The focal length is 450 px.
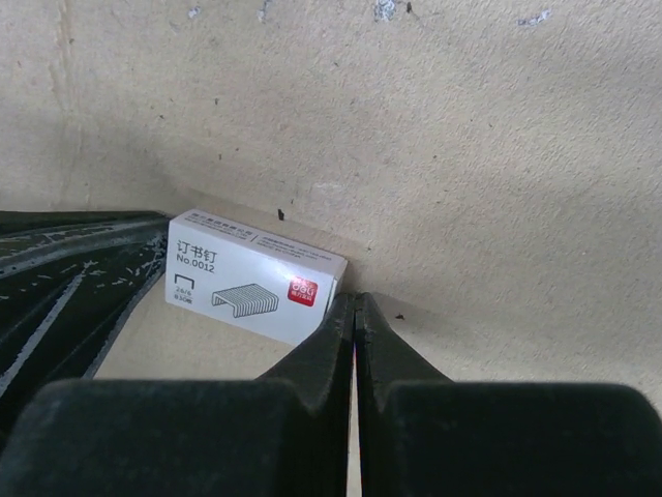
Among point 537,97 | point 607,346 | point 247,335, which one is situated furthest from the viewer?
point 247,335

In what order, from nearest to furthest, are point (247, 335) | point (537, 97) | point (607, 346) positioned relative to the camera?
1. point (537, 97)
2. point (607, 346)
3. point (247, 335)

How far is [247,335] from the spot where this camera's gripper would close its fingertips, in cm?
4.8

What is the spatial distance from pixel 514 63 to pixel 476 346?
87mm

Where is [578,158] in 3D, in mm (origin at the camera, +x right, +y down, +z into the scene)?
(66, -24, 115)

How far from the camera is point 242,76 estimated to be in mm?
131

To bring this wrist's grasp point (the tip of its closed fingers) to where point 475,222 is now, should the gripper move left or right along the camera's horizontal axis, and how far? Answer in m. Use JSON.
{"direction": "right", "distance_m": 0.035}

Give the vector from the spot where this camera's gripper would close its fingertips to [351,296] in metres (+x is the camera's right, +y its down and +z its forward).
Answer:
(-0.001, -0.003, -0.008)

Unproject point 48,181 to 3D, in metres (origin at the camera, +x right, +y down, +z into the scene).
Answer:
(-0.101, -0.024, 0.166)

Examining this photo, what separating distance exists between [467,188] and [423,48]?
0.040 metres

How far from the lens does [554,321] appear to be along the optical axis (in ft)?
0.447

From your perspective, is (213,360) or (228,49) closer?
(228,49)

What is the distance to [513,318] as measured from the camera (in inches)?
5.49

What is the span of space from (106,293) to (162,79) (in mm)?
66

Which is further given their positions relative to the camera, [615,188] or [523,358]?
[523,358]

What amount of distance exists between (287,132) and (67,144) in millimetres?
79

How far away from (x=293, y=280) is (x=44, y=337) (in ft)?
0.221

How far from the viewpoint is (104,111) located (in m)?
0.148

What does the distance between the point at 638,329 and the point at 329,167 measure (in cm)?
10.6

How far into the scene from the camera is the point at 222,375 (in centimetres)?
18.5

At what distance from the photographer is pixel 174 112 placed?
14.2 cm

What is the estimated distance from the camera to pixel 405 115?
123 millimetres

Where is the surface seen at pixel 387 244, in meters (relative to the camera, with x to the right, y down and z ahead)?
(0.018, -0.001, 0.141)

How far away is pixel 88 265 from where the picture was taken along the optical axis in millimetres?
125

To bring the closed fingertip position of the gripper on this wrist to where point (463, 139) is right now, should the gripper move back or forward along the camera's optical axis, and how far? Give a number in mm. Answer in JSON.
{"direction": "back", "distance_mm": 28}

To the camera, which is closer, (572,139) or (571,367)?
(572,139)

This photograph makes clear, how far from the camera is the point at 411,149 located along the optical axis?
0.415 ft
